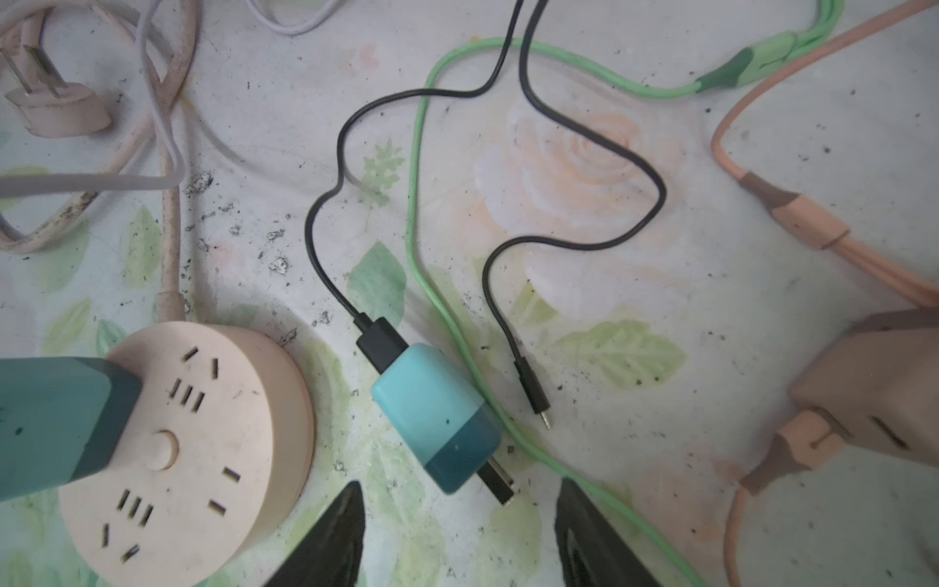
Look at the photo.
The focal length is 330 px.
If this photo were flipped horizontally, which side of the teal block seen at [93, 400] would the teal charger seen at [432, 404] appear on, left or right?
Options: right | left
left
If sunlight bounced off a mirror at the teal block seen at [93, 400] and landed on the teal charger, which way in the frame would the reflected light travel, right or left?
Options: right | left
right
